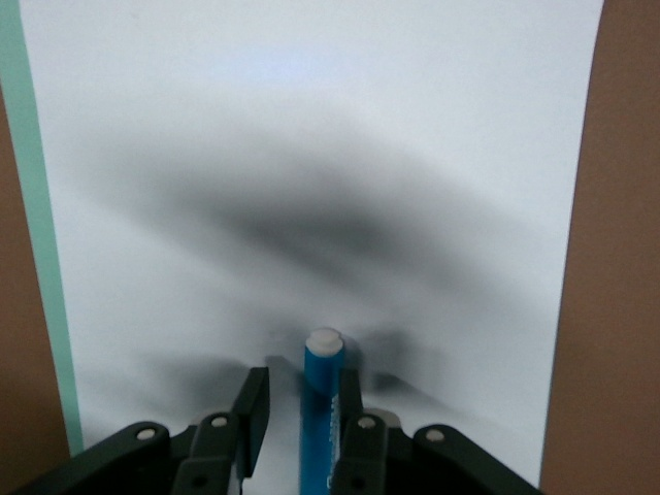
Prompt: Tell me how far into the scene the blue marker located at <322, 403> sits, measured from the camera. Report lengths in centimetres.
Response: 16.6

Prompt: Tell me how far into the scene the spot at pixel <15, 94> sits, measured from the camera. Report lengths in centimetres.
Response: 15.4

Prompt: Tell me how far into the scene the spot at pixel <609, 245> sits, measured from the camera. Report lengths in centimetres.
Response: 16.2

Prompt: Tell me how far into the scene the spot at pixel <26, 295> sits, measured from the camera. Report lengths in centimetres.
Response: 17.2

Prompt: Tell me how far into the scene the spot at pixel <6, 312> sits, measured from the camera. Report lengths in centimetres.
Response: 17.4

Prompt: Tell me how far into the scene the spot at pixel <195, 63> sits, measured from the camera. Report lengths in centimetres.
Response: 15.0

